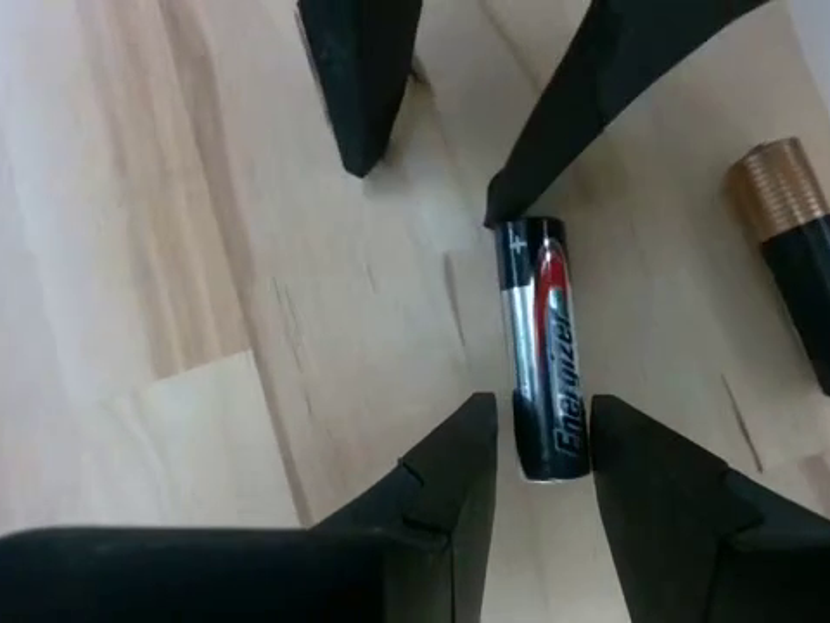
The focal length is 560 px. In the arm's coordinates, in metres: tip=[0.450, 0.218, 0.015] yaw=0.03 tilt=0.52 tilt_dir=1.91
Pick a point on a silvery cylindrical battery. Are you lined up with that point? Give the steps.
Silvery cylindrical battery: at (533, 269)
Where the gripper would land: (542, 414)
Gap right in the image ≈ 0.000 m
Gap up in the image ≈ 0.027 m
Image right, in the arm's axes = (cos(yaw), sin(yaw)) = (cos(0.03), sin(0.03)) = (1.000, 0.030)
Image up, in the arm's axes = (-sin(yaw), cos(yaw)) = (-0.030, 1.000)
Move = gap right × image right + gap up × image up = 0.000 × (1.000, 0.030) + 0.027 × (-0.030, 1.000) = (-0.001, 0.027) m
Target = tip + move = (0.450, 0.218) + (-0.001, 0.027) = (0.449, 0.245) m
Distance to move = √((-0.001)² + 0.027²) = 0.027 m
Lined up (within 0.02 m)? 0.027 ≥ 0.02, so no
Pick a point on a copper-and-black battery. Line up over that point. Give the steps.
Copper-and-black battery: at (780, 199)
Where the gripper would land: (542, 414)
Gap right in the image ≈ 0.046 m
Gap up in the image ≈ 0.040 m
Image right, in the arm's axes = (cos(yaw), sin(yaw)) = (cos(0.03), sin(0.03)) = (1.000, 0.030)
Image up, in the arm's axes = (-sin(yaw), cos(yaw)) = (-0.030, 1.000)
Move = gap right × image right + gap up × image up = 0.046 × (1.000, 0.030) + 0.040 × (-0.030, 1.000) = (0.045, 0.041) m
Target = tip + move = (0.450, 0.218) + (0.045, 0.041) = (0.495, 0.259) m
Distance to move = √(0.045² + 0.041²) = 0.061 m
Lined up to begin with (within 0.02 m)? 0.061 ≥ 0.02, so no
